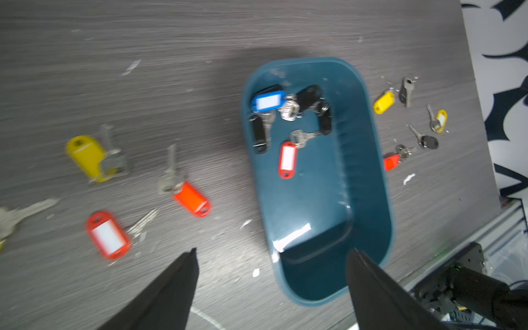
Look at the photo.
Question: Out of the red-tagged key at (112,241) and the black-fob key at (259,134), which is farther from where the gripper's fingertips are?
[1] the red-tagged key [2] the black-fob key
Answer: 1

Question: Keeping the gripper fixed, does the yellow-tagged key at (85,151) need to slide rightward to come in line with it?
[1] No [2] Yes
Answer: 2

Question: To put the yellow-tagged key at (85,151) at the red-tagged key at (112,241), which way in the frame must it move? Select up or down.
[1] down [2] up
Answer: 1

